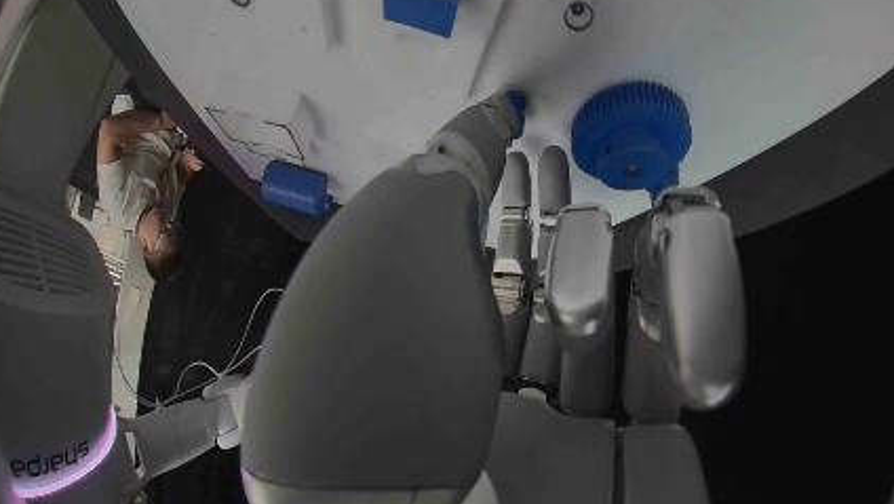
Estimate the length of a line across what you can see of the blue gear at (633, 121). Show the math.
True size ~ 4.3 cm
Edge pixels: (620, 190), (642, 81)
Size in the image = sqrt((642 - 620)**2 + (190 - 81)**2) = 111 px
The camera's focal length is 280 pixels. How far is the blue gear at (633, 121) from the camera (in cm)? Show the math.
Depth = focal length * true size / size in the image = 280 * 4.3 / 111 = 10.8 cm
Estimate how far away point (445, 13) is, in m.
0.069
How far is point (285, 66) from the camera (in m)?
0.126
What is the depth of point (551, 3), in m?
0.081
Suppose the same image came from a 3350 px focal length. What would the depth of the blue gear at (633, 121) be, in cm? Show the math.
Depth = focal length * true size / size in the image = 3350 * 4.3 / 111 = 129.8 cm
